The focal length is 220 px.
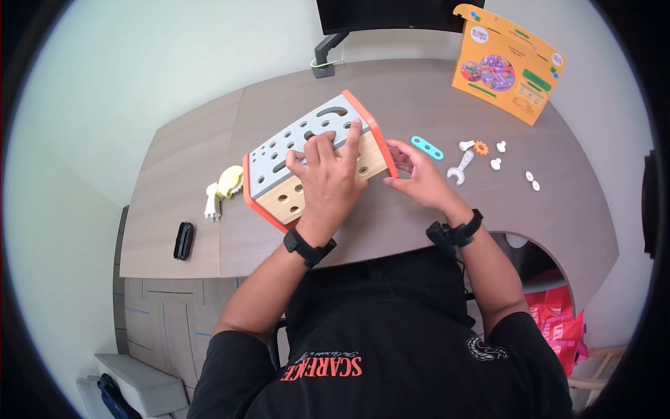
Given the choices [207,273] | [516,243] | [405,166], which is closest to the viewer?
[405,166]

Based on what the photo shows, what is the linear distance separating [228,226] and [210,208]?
69mm

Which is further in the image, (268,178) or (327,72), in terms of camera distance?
(327,72)

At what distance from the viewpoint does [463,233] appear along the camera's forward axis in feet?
0.980

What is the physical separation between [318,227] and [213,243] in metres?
0.356

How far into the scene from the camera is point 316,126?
35.0 centimetres

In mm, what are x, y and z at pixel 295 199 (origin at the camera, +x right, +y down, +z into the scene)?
(-64, -10, 383)

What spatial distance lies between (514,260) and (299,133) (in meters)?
1.470

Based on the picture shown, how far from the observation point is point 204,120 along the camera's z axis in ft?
2.453

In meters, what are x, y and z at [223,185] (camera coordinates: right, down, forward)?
(-0.296, -0.052, 0.536)

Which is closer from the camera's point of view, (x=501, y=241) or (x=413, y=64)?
(x=413, y=64)

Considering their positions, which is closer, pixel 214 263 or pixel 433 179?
pixel 433 179

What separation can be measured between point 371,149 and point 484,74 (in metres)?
0.660

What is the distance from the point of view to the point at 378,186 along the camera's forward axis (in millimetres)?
494

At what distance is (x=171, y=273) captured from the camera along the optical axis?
1.591 ft

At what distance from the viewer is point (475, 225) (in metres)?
0.290

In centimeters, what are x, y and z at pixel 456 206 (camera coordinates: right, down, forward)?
(19.8, 0.2, 30.0)

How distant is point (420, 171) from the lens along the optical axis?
1.060ft

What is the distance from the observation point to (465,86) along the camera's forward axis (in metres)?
0.613

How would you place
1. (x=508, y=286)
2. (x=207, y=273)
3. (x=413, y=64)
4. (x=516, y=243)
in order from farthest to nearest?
1. (x=516, y=243)
2. (x=413, y=64)
3. (x=207, y=273)
4. (x=508, y=286)

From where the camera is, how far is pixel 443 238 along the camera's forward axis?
1.140 feet

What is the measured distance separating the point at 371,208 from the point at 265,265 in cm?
26.5

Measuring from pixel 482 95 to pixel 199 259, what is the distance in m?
1.112
